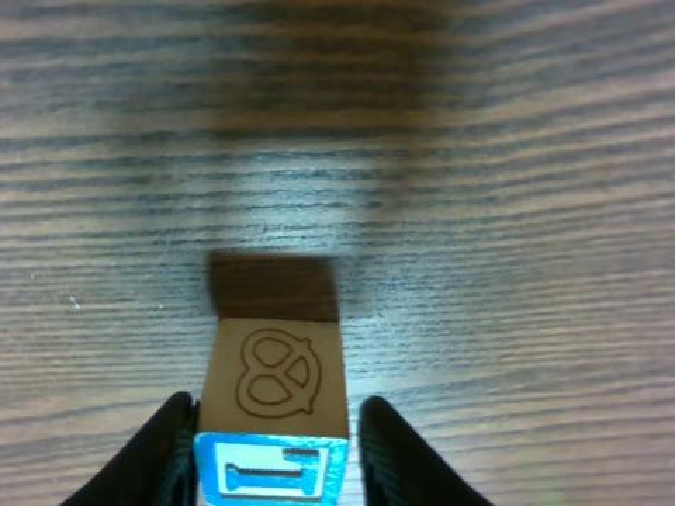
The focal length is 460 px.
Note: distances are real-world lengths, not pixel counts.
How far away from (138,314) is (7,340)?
0.122 feet

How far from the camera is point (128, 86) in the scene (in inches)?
2.88

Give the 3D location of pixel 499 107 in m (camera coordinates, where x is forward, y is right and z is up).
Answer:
(0.080, 0.027, 0.025)

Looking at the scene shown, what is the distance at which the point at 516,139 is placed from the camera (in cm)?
8.4

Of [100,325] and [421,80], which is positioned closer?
[421,80]

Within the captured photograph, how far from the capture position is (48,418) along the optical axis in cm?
12.8

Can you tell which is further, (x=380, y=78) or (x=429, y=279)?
(x=429, y=279)

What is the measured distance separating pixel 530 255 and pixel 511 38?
0.04 m

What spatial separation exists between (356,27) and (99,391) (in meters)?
0.11

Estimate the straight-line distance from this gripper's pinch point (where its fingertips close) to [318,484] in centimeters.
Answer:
1.5

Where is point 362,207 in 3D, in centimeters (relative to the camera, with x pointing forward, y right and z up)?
(9.1, 0.5, 0.9)

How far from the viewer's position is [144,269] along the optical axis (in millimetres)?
96

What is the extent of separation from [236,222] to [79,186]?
3.1cm

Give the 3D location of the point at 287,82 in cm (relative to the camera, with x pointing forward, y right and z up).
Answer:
(7.5, -0.8, 2.8)

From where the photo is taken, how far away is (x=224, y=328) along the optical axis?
104 millimetres

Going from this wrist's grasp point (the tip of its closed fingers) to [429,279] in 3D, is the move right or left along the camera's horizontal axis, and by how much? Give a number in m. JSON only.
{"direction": "right", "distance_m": 0.030}

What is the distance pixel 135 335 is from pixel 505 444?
0.11 metres

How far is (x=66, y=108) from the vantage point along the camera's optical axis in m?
0.07

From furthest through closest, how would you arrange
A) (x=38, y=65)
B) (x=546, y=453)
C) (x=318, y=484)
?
(x=546, y=453)
(x=318, y=484)
(x=38, y=65)

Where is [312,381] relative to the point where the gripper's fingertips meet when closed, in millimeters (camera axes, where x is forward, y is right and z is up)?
(0, 5, 8)

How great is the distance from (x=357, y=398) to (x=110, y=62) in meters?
0.10

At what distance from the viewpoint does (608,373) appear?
12.6 cm

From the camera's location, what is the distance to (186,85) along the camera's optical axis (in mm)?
74

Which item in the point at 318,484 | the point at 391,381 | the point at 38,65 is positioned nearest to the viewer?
the point at 38,65

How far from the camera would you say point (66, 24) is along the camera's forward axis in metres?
0.07

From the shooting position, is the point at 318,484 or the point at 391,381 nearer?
the point at 318,484

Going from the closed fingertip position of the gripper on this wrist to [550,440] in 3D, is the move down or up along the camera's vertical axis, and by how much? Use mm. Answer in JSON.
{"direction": "down", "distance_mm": 23}
